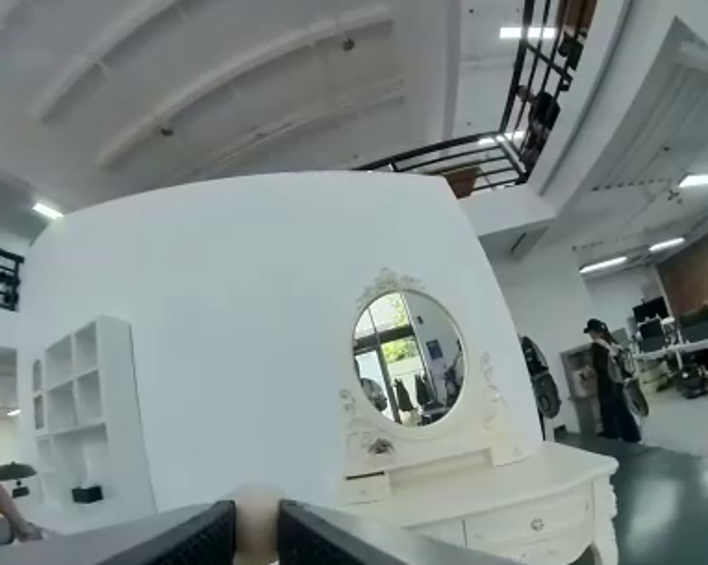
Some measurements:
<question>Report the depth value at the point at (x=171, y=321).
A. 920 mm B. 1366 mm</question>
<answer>B</answer>
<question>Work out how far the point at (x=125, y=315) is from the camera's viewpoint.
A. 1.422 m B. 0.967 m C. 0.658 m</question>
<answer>A</answer>
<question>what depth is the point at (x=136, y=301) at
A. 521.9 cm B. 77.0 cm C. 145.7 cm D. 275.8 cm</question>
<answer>C</answer>
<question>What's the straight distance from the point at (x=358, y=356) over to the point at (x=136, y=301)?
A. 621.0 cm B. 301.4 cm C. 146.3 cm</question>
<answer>C</answer>
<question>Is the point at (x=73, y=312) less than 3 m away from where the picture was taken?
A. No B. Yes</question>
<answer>B</answer>
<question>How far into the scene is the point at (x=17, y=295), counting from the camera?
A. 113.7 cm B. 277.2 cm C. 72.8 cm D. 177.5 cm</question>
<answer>D</answer>
